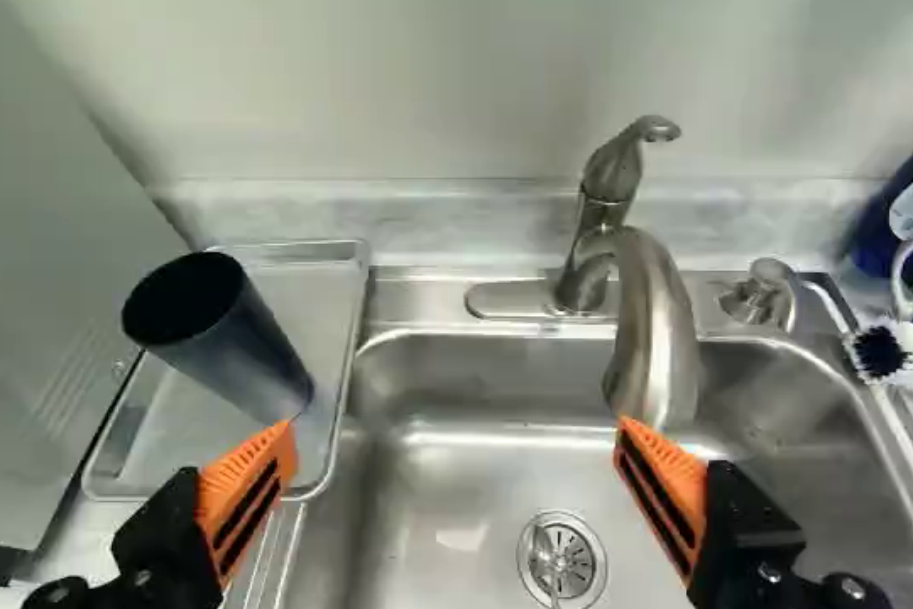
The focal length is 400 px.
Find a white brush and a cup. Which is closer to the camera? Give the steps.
White brush: pixel (895, 356), depth ≈ 37.4 cm
Cup: pixel (234, 349), depth ≈ 29.8 cm
Comparison: 29.8 < 37.4
Closer to the camera: cup
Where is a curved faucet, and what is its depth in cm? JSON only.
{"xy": [655, 335], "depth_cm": 22.0}
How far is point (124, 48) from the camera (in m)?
0.378
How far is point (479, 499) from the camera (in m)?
0.558
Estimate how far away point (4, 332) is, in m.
0.304
